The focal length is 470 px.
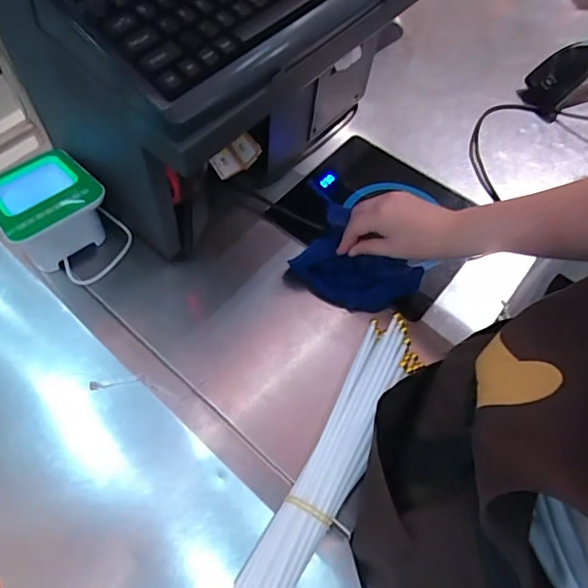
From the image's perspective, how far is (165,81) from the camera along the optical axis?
0.32 meters

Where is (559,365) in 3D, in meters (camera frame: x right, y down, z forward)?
(0.138, 0.036, 0.262)

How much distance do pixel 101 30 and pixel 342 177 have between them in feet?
1.23

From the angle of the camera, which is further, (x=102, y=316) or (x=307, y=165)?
(x=307, y=165)

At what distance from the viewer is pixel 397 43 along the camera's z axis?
0.78 meters

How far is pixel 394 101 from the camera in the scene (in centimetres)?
70.3

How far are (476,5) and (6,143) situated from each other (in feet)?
3.64

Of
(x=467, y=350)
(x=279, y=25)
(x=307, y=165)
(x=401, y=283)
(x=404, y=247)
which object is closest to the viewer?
(x=279, y=25)

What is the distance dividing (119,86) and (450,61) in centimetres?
64.2

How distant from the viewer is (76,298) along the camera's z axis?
49.8 centimetres

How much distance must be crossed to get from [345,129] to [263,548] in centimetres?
53.6

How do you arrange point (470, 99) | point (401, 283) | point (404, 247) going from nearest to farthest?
point (404, 247)
point (401, 283)
point (470, 99)

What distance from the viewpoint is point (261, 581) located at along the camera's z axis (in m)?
0.39

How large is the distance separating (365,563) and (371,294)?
0.835 ft

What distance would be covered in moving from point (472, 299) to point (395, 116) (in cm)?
30.4

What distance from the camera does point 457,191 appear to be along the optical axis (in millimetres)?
637

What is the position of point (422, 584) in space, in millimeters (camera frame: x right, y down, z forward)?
(85, 195, 340)

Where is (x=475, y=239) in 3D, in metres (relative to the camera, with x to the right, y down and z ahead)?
(0.171, -0.055, 0.461)

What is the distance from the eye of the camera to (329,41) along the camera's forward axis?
0.41 meters

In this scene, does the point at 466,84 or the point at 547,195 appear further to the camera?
the point at 466,84

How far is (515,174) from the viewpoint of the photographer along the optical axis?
25.97 inches

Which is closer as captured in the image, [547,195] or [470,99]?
[547,195]

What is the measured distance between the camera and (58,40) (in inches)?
13.34
